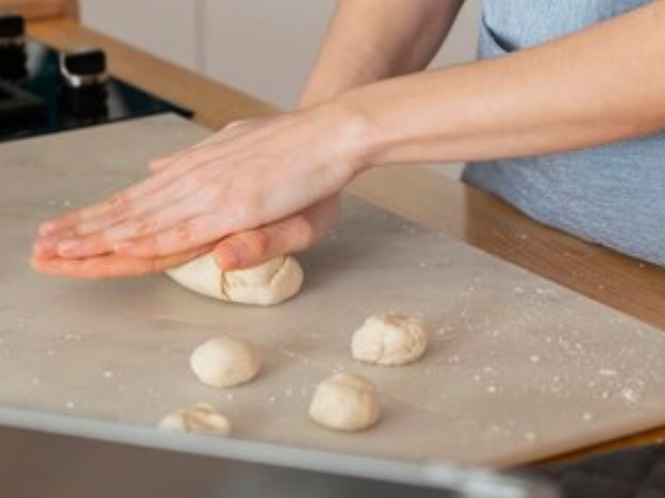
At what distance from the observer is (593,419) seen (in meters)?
1.17

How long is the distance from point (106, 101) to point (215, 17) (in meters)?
1.13

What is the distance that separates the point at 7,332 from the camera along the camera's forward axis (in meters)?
1.28

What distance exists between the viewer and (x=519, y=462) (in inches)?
44.7

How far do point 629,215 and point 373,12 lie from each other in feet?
0.83

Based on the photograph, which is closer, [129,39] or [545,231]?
[545,231]

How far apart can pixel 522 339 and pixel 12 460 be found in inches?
21.3

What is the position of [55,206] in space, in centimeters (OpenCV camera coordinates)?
(-19, -3, 149)

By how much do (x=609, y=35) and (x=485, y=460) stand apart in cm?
34

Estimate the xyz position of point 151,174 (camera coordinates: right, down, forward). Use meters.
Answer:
(-0.13, -0.05, 1.53)

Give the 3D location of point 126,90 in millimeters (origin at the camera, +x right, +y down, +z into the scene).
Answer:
(-163, -126, 1749)

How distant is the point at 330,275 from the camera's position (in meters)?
1.38

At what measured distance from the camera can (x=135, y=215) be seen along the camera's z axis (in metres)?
1.35

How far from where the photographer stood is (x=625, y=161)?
1.54 meters

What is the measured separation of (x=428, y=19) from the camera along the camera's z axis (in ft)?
5.52

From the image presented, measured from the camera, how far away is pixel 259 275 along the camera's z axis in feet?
4.35

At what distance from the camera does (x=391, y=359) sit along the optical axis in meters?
1.23

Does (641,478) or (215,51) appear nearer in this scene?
(641,478)

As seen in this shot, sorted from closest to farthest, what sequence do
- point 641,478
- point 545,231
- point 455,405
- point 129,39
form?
point 641,478 → point 455,405 → point 545,231 → point 129,39

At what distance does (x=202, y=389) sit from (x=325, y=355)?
0.28 ft

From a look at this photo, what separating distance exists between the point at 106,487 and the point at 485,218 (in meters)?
0.80

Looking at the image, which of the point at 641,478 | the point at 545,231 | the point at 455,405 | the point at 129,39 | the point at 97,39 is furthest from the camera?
the point at 129,39

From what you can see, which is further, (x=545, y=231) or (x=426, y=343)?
(x=545, y=231)
